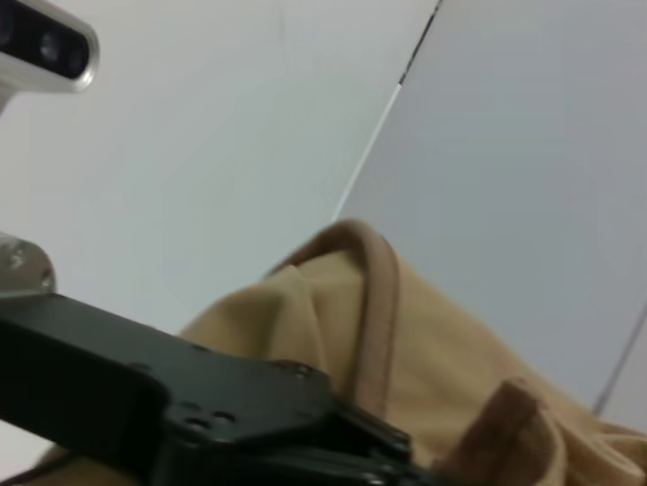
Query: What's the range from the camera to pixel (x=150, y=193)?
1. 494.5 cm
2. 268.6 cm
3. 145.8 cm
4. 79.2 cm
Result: 4.
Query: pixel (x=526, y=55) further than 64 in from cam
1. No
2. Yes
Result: 1.
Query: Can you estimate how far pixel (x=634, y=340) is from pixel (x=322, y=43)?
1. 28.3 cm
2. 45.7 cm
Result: 2.
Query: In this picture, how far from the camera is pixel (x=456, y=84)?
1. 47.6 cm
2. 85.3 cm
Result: 2.
